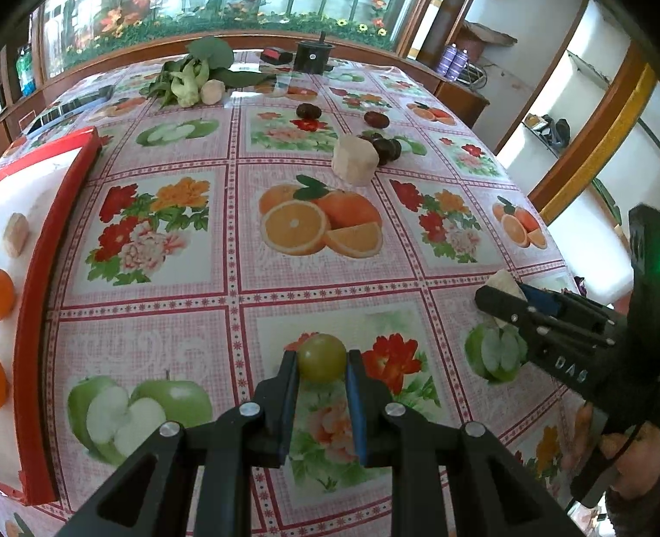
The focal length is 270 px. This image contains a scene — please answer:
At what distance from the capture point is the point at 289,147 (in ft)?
0.730

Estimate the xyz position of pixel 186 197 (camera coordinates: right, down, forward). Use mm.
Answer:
(-101, -52, 164)

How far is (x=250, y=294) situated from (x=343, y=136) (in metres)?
0.148

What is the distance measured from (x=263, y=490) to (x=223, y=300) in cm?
9.9

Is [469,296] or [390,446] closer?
[390,446]

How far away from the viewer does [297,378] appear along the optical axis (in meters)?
0.101

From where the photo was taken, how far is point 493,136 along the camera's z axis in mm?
1166

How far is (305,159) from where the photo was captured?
0.714 ft

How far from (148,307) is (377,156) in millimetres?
196

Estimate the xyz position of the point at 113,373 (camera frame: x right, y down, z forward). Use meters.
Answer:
(-0.110, 0.051, 0.093)

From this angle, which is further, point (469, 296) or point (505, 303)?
point (469, 296)

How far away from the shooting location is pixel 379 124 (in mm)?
288

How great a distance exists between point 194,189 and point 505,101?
166.4cm

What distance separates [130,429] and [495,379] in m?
0.222

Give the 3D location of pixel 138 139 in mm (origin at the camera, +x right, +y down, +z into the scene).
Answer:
(-187, -134, 191)

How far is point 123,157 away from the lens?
173 millimetres

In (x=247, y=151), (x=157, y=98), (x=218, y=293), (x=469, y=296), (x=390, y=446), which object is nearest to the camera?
(x=390, y=446)

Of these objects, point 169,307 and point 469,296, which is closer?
point 169,307

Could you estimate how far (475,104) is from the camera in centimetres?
116.9

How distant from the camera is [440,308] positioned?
16.8cm

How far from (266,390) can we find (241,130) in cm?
23.6

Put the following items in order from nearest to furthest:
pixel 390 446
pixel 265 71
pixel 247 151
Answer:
pixel 390 446
pixel 247 151
pixel 265 71

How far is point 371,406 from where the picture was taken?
2.97 inches
